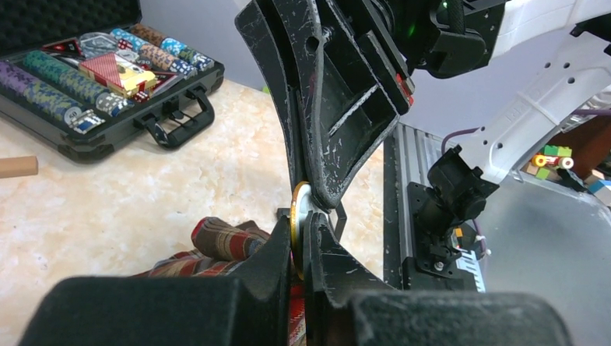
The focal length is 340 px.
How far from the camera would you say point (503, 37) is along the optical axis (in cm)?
28.8

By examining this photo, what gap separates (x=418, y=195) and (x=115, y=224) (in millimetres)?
494

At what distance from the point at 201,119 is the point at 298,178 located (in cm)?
46.5

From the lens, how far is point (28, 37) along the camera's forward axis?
51.7 cm

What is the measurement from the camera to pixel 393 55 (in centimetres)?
19.7

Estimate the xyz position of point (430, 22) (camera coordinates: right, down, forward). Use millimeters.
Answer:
(95, -114, 256)

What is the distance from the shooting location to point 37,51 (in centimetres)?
51.1

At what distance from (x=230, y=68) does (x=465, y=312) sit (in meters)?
0.830

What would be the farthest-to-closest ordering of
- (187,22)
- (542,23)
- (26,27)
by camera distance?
(187,22)
(26,27)
(542,23)

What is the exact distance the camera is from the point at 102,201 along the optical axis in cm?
43.7

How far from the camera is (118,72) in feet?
1.722

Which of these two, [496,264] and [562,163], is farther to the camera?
[562,163]

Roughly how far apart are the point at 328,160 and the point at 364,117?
0.049 m

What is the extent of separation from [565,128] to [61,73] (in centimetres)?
108.5

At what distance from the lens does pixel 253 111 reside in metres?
0.683

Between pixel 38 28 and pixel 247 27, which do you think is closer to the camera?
pixel 247 27

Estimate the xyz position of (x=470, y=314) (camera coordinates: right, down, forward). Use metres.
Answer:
(0.016, 0.013, 0.032)

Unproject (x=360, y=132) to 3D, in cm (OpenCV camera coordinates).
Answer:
(3.1, -2.2, 18.9)

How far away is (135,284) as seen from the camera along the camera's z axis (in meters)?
0.033

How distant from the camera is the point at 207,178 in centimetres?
51.9

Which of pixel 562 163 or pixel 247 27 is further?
pixel 562 163

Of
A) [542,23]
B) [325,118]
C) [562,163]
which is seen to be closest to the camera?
[325,118]

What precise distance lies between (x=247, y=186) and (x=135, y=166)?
168mm
